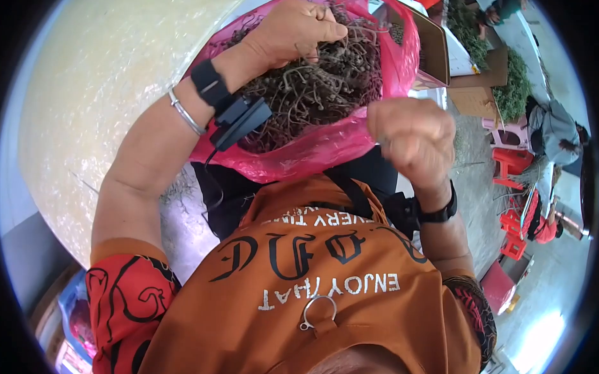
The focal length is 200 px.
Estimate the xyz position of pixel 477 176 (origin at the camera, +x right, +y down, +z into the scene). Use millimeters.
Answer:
(1573, -94, 1189)

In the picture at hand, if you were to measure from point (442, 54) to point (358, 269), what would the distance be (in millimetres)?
532

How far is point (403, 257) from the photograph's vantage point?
176 millimetres

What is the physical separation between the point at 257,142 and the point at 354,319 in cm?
26.4

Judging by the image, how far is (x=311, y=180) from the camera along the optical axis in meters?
0.374

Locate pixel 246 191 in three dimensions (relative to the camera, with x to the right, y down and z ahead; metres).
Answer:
(-0.103, 0.009, 0.374)

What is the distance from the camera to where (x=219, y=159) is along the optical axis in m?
0.246

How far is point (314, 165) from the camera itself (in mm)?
259

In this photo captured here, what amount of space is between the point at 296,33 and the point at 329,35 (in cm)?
4.5

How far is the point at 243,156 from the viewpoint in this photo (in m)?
0.245

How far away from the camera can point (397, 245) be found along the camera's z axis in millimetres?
186

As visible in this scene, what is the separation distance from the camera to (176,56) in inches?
6.34

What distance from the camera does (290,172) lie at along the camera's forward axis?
26.5 cm

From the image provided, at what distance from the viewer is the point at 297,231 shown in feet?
0.695

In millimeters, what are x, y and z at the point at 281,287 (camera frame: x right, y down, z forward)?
(-14, 84, 148)
